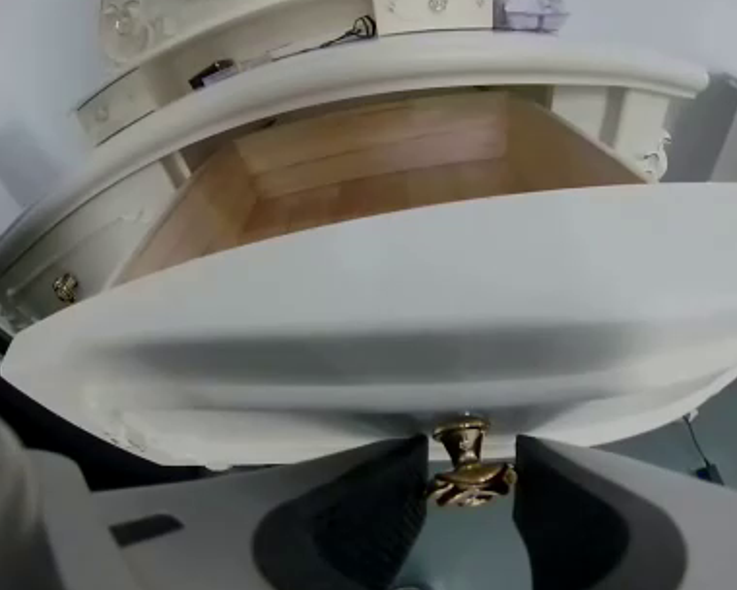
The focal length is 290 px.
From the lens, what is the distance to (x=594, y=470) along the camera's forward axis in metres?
0.051

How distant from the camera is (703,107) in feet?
1.232

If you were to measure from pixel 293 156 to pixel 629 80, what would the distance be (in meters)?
0.333

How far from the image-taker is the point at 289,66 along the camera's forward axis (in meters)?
0.174

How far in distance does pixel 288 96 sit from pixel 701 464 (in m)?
0.980

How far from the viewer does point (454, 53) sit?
0.477 ft

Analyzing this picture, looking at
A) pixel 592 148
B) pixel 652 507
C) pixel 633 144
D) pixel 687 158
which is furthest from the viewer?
pixel 687 158

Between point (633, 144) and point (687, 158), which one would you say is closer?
point (633, 144)

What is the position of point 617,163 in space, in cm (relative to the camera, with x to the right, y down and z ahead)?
(12.2, -7.1, 10.6)

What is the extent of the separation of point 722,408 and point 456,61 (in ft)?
3.263

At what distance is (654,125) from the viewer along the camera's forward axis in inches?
6.50

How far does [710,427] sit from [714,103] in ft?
3.096

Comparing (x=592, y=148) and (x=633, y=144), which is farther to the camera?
(x=633, y=144)

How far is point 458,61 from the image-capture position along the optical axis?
147 millimetres

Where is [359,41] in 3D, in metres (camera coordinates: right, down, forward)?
(-0.041, -0.379, 0.378)

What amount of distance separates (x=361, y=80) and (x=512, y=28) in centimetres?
35.2

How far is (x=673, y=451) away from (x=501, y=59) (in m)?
0.844

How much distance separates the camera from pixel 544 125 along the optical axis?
0.166m

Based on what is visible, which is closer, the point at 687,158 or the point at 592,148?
the point at 592,148

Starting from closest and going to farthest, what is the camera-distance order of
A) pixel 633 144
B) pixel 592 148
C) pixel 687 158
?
pixel 592 148 → pixel 633 144 → pixel 687 158

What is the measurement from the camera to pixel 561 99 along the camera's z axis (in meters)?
0.195

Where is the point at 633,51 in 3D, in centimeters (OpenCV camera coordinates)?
(17.9, -19.3, 12.0)

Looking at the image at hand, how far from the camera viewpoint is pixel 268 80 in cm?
17.6
